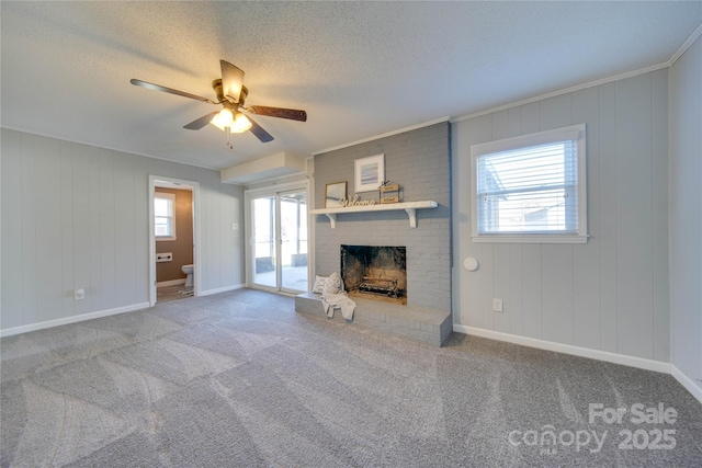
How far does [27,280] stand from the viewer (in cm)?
319

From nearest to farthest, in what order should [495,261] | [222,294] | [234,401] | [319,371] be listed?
1. [234,401]
2. [319,371]
3. [495,261]
4. [222,294]

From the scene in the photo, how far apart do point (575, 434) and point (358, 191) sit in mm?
3092

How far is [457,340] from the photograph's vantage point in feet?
9.25

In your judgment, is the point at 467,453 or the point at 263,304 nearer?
the point at 467,453

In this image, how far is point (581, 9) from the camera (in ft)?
5.05

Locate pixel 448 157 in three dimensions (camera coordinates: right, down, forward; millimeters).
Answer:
(1131, -895, 3018)

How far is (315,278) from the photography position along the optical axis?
423 cm

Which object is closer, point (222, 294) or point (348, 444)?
point (348, 444)

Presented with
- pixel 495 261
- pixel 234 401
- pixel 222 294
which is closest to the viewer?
pixel 234 401

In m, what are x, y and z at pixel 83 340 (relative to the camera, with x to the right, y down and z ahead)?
(-2.99, 1.19, 2.90)

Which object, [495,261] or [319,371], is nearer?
[319,371]

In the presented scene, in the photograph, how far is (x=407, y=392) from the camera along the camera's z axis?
1.92 meters

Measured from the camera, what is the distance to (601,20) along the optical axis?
5.32ft

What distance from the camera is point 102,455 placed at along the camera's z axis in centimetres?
141

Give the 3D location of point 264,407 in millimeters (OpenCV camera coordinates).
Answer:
(-590, 1188, 1775)

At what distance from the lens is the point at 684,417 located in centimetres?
164

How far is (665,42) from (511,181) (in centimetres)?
131

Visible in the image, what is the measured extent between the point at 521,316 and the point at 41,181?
594 centimetres

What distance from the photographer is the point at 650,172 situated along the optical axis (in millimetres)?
2148

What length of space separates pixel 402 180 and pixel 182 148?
3.28 m

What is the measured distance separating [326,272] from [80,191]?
360cm

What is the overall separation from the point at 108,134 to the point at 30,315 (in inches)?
96.2
